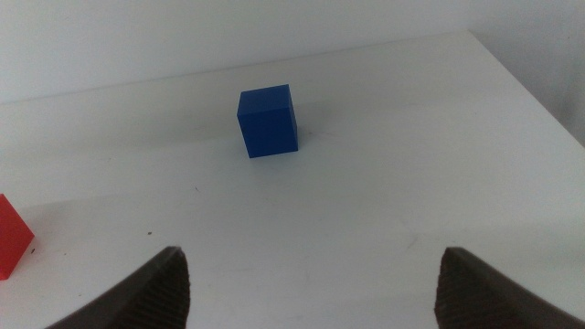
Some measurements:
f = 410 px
**Is 16cm more than the distance from the fingertips to the red cube at <11, 238>?**
Nope

**Sideways adjustment for the blue cube at <270, 121>?**
3.0cm left

**How far does the blue cube at <270, 121> lie from the point of view of this shot?**
39.9cm

